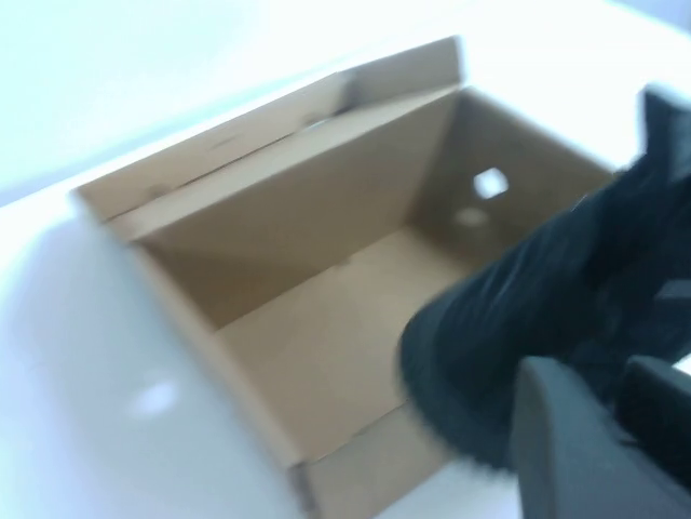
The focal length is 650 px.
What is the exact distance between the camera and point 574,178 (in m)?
0.51

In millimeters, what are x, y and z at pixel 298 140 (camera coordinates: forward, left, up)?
(651, 43, 133)

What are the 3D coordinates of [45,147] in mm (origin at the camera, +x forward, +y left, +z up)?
(694, 310, 133)

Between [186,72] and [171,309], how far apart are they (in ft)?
1.32

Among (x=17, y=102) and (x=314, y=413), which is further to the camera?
(x=17, y=102)

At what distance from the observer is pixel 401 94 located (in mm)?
635

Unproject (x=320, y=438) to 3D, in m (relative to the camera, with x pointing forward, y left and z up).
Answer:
(0.476, 0.016, -0.119)

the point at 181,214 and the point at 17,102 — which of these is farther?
the point at 17,102

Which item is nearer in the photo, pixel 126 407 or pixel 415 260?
pixel 126 407

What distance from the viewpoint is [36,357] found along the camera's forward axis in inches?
21.87

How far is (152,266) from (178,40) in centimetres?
35.7

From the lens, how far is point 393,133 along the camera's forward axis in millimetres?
551

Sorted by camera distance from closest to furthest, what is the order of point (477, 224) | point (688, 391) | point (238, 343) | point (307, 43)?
1. point (688, 391)
2. point (238, 343)
3. point (477, 224)
4. point (307, 43)

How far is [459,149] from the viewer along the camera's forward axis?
0.60 meters

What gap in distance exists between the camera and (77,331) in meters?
0.57

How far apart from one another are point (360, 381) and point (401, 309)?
7.8 cm

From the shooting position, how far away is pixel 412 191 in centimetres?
60.1

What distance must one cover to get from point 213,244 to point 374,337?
14.9 centimetres

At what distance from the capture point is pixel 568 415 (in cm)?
9.0

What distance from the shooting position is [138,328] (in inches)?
22.27

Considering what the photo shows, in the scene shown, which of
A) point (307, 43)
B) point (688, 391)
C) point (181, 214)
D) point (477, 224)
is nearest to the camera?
point (688, 391)

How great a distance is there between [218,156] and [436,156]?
23.2 cm

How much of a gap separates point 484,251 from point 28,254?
43.3 centimetres
